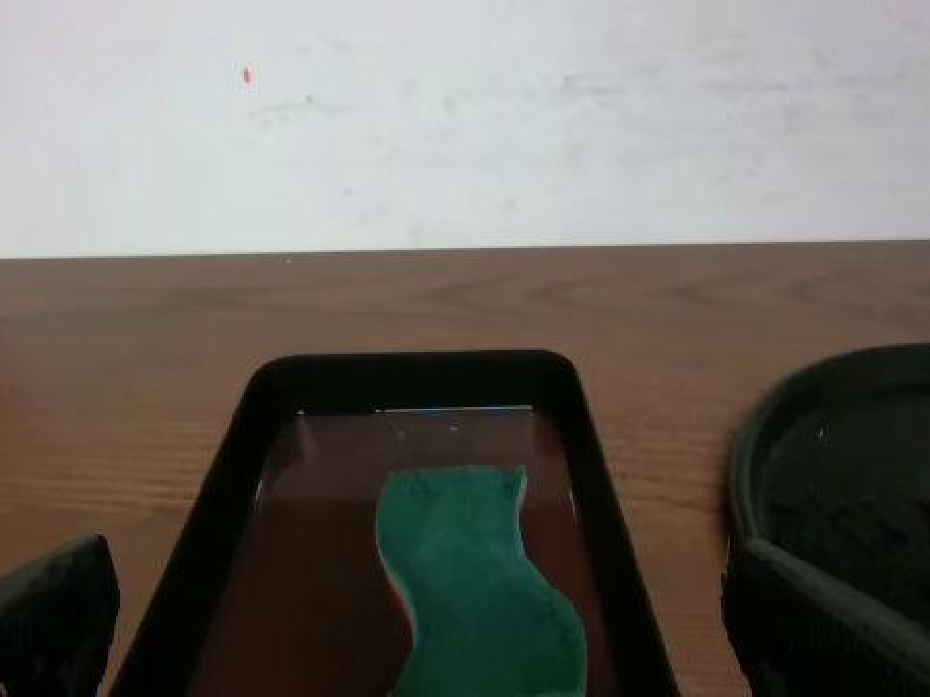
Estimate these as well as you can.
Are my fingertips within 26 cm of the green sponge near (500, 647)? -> Yes.
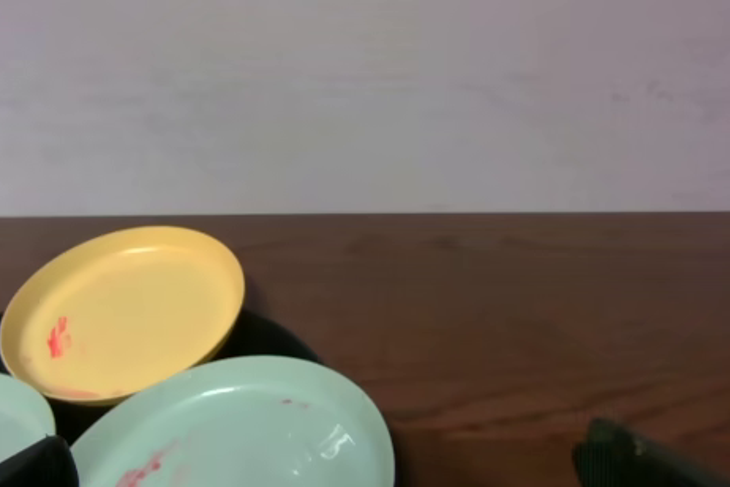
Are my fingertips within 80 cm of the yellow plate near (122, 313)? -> Yes.
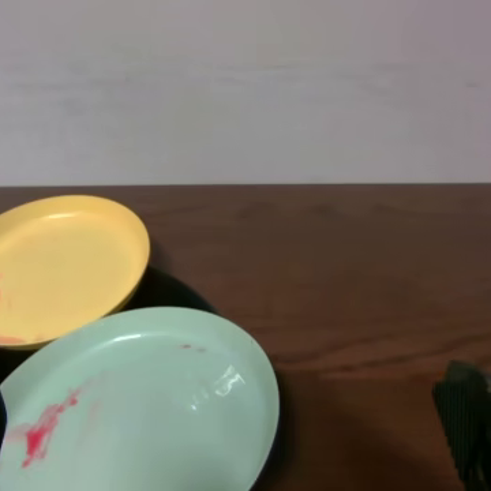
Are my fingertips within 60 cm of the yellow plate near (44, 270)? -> Yes.
